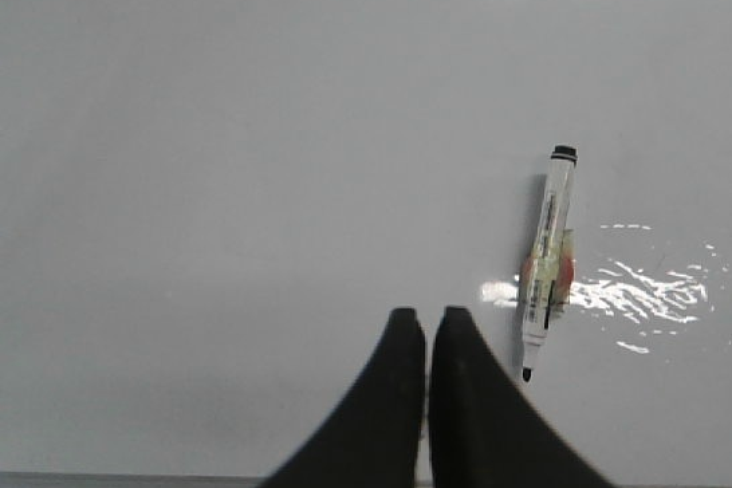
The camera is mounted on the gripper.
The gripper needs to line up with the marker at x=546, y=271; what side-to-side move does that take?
right 2.8 in
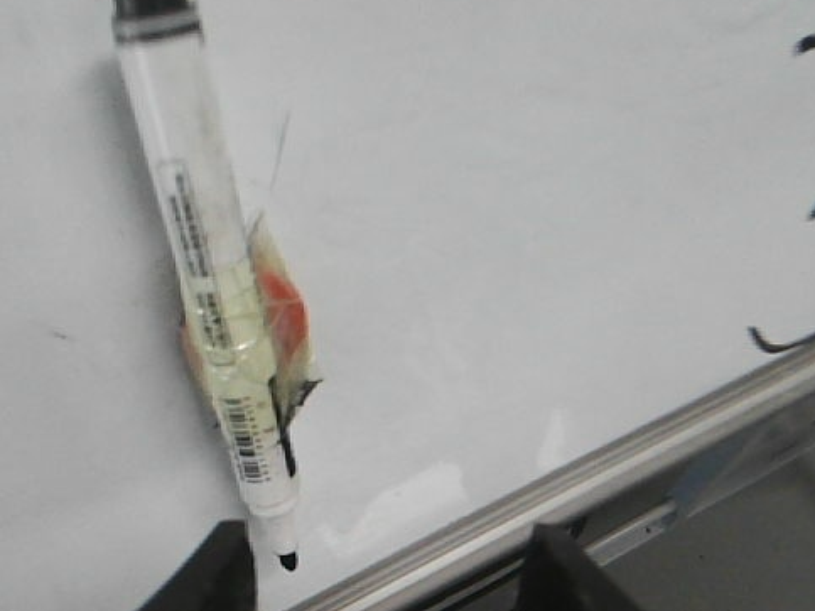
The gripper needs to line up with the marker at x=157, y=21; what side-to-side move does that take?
left 1.6 in
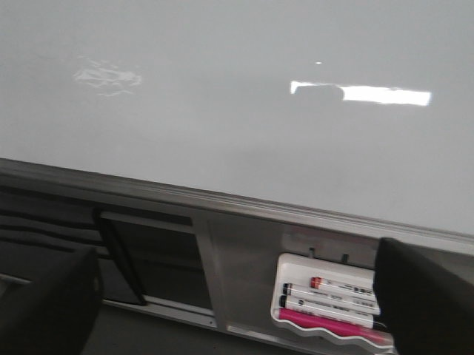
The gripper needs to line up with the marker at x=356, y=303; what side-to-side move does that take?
right 5.5 in
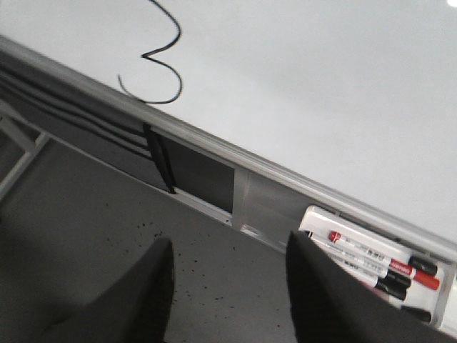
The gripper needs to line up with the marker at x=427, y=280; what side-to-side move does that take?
right 10.1 in
